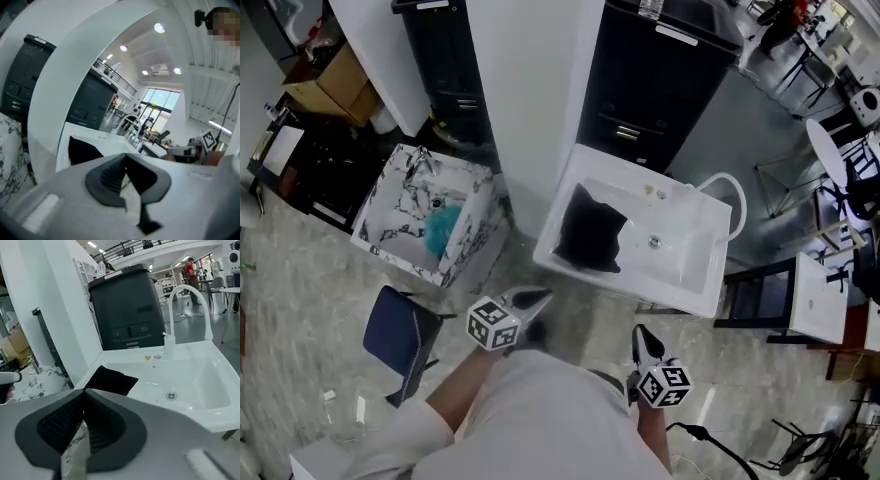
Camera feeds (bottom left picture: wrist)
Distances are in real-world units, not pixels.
distance between the spot at pixel (x=75, y=365) and the spot at pixel (x=86, y=378)	16.5 centimetres.
deeper of the spot at pixel (x=34, y=325) and the spot at pixel (x=75, y=365)	The spot at pixel (x=34, y=325).
depth to the spot at pixel (x=86, y=378)	58.8 centimetres.
depth reading for the spot at pixel (x=163, y=399)	57.5 centimetres.
sensor-to-spot at pixel (x=152, y=298) distance	75.6 centimetres.
the spot at pixel (x=176, y=278) depth	408.9 centimetres.
